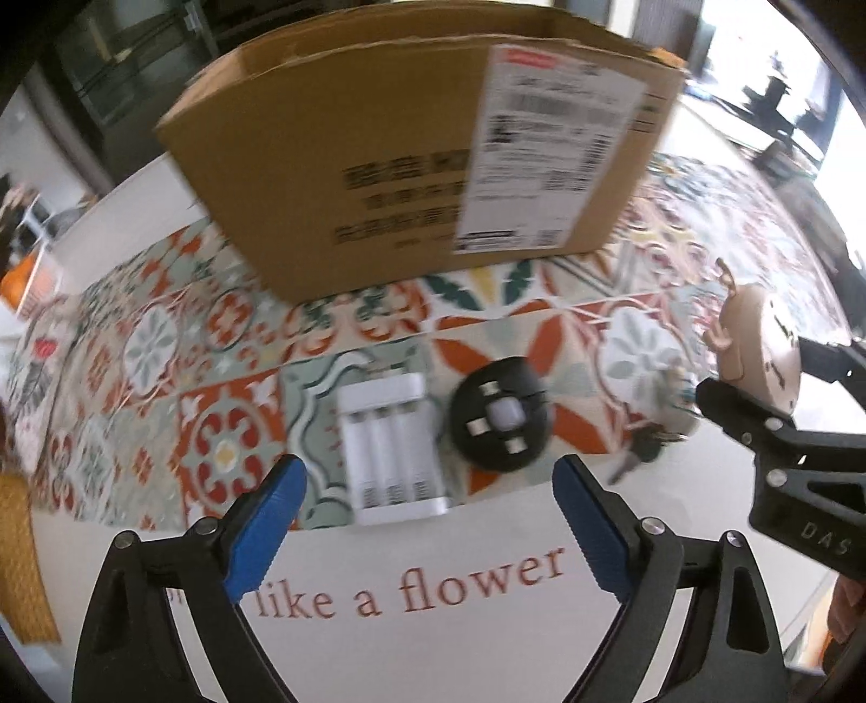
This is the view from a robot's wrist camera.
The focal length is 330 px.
The white battery charger measures 0.050 meters across.
From the camera's viewpoint, the closer of the white battery charger and the open cardboard box is the open cardboard box.
From the viewpoint of this photo, the black round adapter is 0.151 meters away.
distance from the white battery charger located at column 391, row 446 to the open cardboard box located at column 421, row 179 is roughly 0.132 meters
